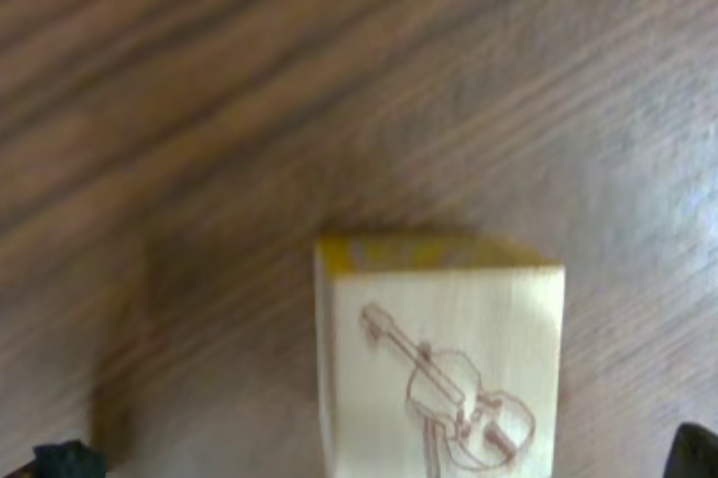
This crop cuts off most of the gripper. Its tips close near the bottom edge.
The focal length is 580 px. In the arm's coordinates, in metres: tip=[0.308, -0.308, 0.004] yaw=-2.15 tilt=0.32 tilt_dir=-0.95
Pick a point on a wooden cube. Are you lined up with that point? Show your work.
Wooden cube: at (439, 303)
Spot straight below the gripper: (351, 432)
Gap right in the picture ≈ 0.009 m
Gap up in the picture ≈ 0.031 m
Picture right, in the arm's axes = (cos(yaw), sin(yaw)) = (cos(-2.15), sin(-2.15)) = (-0.547, -0.837)
Picture up, in the arm's axes = (-sin(yaw), cos(yaw)) = (0.837, -0.547)
Move = gap right * picture right + gap up * picture up = 0.009 * (-0.547, -0.837) + 0.031 * (0.837, -0.547) = (0.021, -0.024) m
Target = tip + move = (0.308, -0.308) + (0.021, -0.024) = (0.329, -0.332) m
Length of the move = sqrt(0.021^2 + (-0.024)^2) = 0.032 m
Lined up (within 0.02 m)? 0.032 >= 0.02, so no
